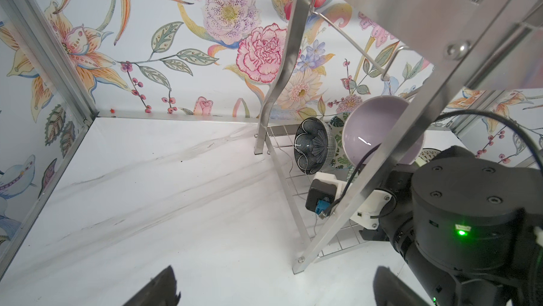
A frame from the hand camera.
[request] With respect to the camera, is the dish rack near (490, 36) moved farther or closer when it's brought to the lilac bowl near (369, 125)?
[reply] Farther.
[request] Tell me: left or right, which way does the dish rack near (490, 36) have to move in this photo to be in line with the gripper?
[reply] Left.
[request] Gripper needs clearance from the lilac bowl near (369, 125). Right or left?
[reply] Left.
